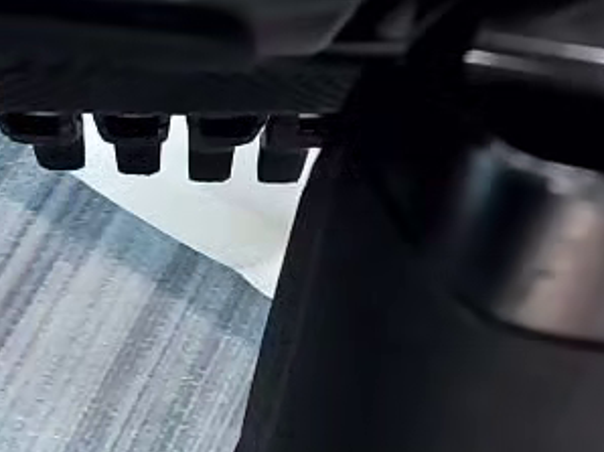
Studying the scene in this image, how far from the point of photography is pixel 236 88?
6.0 centimetres

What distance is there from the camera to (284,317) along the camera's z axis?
0.06 metres

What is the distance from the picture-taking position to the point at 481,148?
0.04 metres

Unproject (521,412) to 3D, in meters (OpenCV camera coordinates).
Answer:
(0.015, 0.013, 0.044)

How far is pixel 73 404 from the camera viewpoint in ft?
1.73

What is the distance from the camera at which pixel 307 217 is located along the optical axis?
5.7 cm

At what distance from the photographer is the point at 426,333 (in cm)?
4.4

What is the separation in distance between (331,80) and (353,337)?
0.02 metres

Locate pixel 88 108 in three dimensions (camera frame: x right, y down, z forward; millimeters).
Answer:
(-25, -14, 68)

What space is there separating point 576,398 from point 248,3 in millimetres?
36

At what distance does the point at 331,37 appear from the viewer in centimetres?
5.0

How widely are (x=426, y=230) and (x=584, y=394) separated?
15 millimetres

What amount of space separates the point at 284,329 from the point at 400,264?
0.057 feet

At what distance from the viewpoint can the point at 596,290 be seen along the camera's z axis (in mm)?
42

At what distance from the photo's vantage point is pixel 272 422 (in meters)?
0.06

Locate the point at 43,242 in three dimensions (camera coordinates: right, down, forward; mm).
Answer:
(-244, 15, 539)
